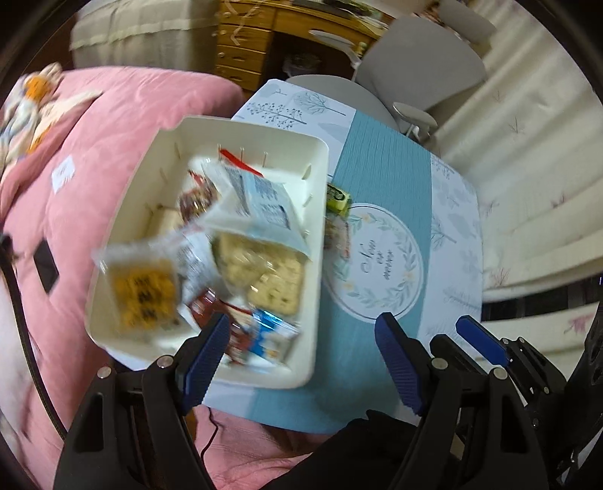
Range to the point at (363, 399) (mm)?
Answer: approx. 296 millimetres
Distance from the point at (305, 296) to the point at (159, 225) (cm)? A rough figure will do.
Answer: approx. 23 centimetres
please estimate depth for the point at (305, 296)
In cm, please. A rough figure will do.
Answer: approx. 26 centimetres
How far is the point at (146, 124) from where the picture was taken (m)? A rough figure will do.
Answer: approx. 0.47 metres
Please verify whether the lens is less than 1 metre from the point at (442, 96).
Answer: yes
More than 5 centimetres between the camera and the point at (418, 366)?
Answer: yes
